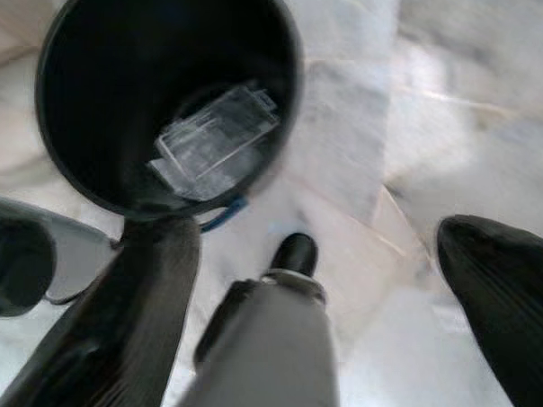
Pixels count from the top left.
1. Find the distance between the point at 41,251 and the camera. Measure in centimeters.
Around 31.1 centimeters
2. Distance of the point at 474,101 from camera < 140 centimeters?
Yes
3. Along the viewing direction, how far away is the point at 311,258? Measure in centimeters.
Around 58.2 centimeters
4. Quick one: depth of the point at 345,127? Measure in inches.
Around 24.0 inches
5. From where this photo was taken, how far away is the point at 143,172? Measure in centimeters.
Around 54.9 centimeters
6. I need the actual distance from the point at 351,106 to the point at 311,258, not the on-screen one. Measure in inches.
Around 10.3 inches
